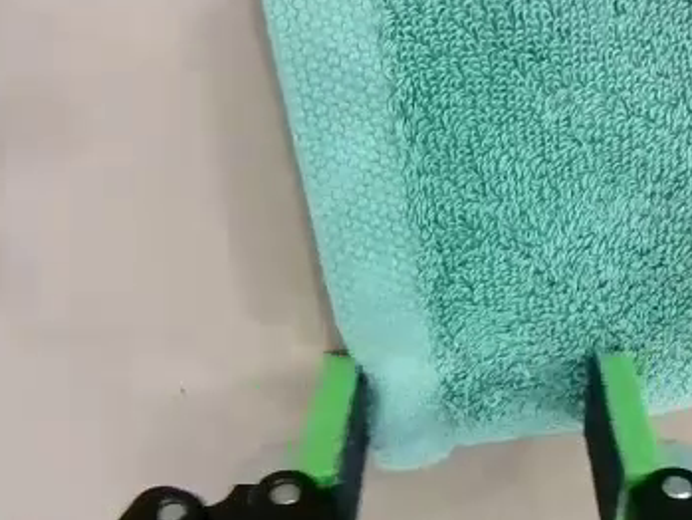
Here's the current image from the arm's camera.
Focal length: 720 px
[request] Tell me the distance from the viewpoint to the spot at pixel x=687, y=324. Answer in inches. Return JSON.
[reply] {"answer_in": 5.7}
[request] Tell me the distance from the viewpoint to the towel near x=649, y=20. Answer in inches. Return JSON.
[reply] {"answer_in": 4.6}
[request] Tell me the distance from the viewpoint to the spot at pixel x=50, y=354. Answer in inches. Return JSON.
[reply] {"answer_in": 6.2}
